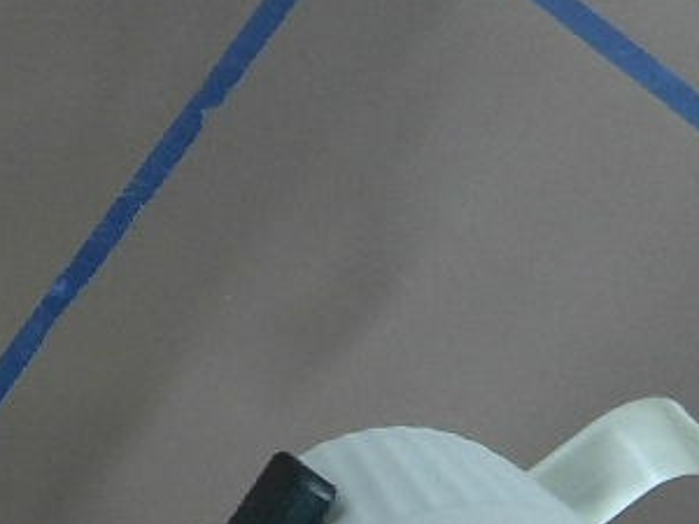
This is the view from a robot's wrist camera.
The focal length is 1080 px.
depth from camera for the spot at pixel column 264, row 17
Report lengths in cm.
37.8 centimeters.
What depth would a depth sensor at the camera report for the spot at pixel column 252, row 220 (cm)?
38.7 centimeters.
Where along the depth axis is the spot at pixel column 352, row 52, counting from the camera (cm)?
38.4 centimeters.
Depth of the spot at pixel column 31, row 513 from the viewer (cm)?
38.9 centimeters.
What is the distance between the camera and the spot at pixel column 157, row 206 (cm)?
38.1 centimeters.
Depth of the spot at pixel column 401, row 371 from the viewer (cm)?
40.2 centimeters.
Guess how far the spot at pixel column 453, row 348 is from the lens. Report lengths in cm.
40.4 centimeters.
Give the 3D distance separating the spot at pixel column 157, row 206 and the spot at pixel column 252, row 220. Report lengths in cm.
3.4 centimeters.
